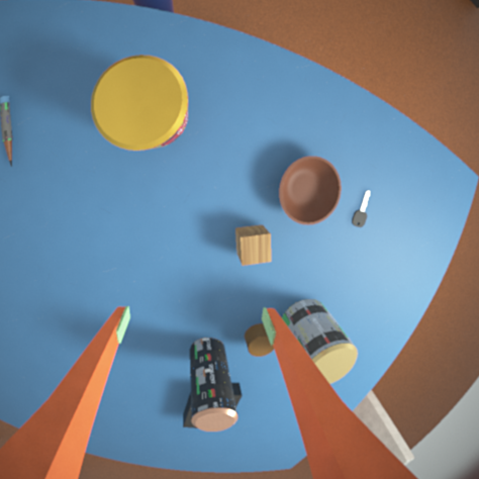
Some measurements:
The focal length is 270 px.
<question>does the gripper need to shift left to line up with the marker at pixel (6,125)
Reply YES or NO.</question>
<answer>YES</answer>
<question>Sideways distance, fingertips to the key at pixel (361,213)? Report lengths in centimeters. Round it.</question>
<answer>22 centimeters right</answer>
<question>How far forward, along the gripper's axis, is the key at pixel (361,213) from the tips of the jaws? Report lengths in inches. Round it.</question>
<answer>approximately 8 inches</answer>
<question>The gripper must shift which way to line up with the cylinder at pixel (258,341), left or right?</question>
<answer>right</answer>
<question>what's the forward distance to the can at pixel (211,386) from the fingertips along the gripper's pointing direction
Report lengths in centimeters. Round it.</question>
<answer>approximately 12 centimeters</answer>
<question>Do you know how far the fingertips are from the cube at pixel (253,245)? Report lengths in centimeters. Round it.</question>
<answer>approximately 19 centimeters</answer>
